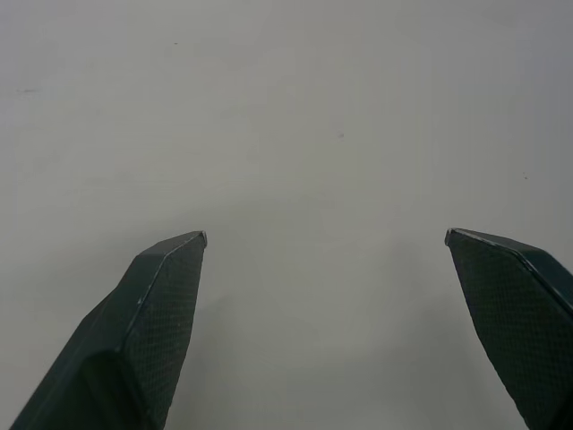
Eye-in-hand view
Please report the distance between the lens and pixel (464, 248). [mm] No need to be exact. Digits only. Answer: 93
Which is the more faraway one, pixel (561, 380) or pixel (467, 260)? Answer: pixel (467, 260)
Give the depth of pixel (561, 386) relative to the camera. [mm] No need to be exact. Digits only. Answer: 60
What's the as-the-crow-flies distance from pixel (561, 386) to pixel (467, 260)? [mm] No need to be exact. Digits only. Answer: 36
distance camera pixel (529, 363)
[mm] No need to be exact. Digits only. Answer: 67
Checking: how far is pixel (529, 363) from pixel (152, 417)? [mm] No need to be exact. Digits only. Answer: 71
What's the camera's distance to pixel (152, 417)? [mm] No need to be exact. Digits only. Answer: 63
Looking at this photo, what's the depth of pixel (108, 323)? [mm] No need to be exact. Digits only. Answer: 59
